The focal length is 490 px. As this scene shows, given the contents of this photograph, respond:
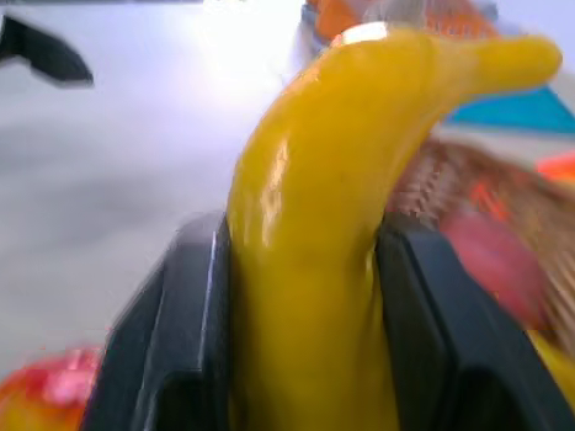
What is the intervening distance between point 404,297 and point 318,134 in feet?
0.094

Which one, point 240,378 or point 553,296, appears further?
point 553,296

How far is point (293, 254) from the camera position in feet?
0.249

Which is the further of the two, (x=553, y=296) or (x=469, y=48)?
(x=553, y=296)

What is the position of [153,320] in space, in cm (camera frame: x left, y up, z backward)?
(1.8, -1.4, -6.4)

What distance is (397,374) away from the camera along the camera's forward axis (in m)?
0.074

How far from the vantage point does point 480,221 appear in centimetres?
26.6

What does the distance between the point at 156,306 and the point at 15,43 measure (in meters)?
0.264

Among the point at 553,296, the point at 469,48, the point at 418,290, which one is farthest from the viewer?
the point at 553,296

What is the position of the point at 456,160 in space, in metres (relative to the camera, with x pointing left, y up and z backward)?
(-0.095, 0.031, -0.278)

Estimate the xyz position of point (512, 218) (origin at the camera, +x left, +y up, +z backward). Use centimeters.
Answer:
(-11.9, -0.1, -26.5)

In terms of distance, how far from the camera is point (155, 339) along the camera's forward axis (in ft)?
0.198

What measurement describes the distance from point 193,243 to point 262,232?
0.037 feet

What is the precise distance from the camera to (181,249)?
0.076 metres

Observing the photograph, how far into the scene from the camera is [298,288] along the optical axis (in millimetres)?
75

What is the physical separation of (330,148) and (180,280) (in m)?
0.032

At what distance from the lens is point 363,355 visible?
77mm

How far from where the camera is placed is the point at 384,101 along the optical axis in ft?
0.279

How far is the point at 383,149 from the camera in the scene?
85 mm

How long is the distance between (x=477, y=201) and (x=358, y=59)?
209 mm

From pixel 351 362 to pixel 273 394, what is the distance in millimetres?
13

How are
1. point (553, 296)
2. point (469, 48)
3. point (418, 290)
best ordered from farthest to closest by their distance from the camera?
point (553, 296) → point (469, 48) → point (418, 290)

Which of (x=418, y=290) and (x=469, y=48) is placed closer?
(x=418, y=290)
